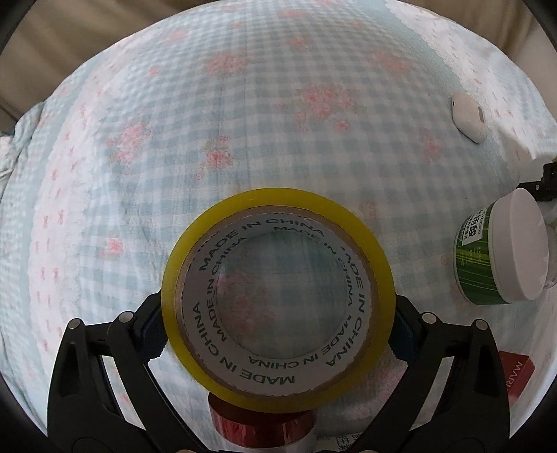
hey which is further back, pixel column 135, row 131 or pixel column 427, row 330
Answer: Pixel column 135, row 131
hey which is further back, pixel column 320, row 296 or pixel column 197, row 91
Answer: Pixel column 197, row 91
hey which is further back, pixel column 121, row 119 or pixel column 339, row 222
Answer: Pixel column 121, row 119
Range to pixel column 234, row 168? (in cm)
Answer: Approx. 12.1 cm
Estimate the real-world distance between pixel column 135, row 131 and pixel column 427, row 330. (in cm)
Answer: Approx. 23.0 cm
